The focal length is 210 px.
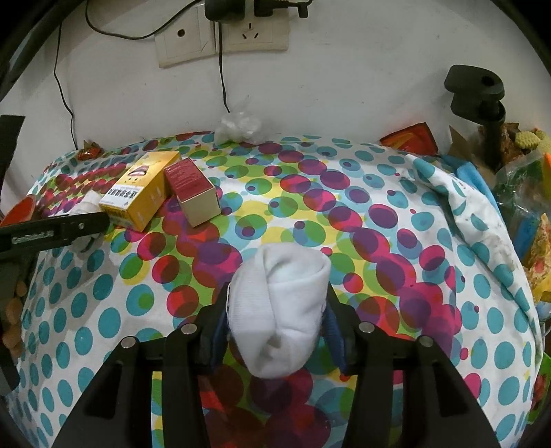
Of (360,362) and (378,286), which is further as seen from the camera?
(378,286)

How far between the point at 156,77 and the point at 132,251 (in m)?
0.242

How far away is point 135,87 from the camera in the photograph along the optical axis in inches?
8.12

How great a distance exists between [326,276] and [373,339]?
0.112ft

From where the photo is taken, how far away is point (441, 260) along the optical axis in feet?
0.395

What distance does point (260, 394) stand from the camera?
0.292ft

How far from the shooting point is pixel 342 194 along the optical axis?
0.183m

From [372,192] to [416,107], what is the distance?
0.158 metres

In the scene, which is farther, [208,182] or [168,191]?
[168,191]

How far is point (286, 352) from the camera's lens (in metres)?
0.071

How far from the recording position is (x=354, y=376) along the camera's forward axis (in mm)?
92

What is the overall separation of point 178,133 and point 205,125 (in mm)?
49

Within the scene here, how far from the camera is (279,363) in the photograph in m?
0.069

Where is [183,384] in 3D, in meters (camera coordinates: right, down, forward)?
(-0.027, 0.044, 0.046)

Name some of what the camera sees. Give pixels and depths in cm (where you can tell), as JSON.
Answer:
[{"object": "black stand", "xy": [482, 90]}, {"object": "yellow box", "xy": [141, 193], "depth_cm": 15.1}]

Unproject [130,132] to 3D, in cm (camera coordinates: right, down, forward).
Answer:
(-24.5, -17.3, 26.9)

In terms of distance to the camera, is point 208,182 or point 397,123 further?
point 397,123

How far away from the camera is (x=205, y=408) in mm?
82
